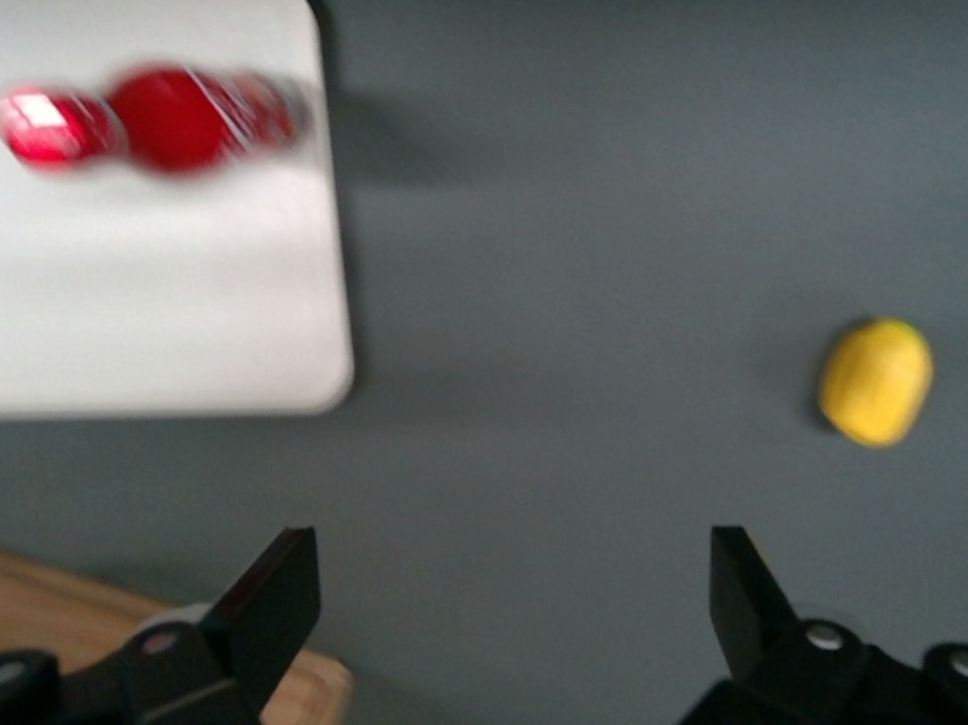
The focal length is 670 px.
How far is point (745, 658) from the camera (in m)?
0.108
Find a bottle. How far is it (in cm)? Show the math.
Position in the image: (172, 118)
Endpoints: (151, 66), (151, 168)
Span in the image = 168 − 66 = 102 px
True span ≈ 4.2 cm
Depth = focal length × true span / span in the image = 670 × 4.2 / 102 = 27.6 cm
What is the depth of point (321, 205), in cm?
40.3
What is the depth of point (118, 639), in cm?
45.3
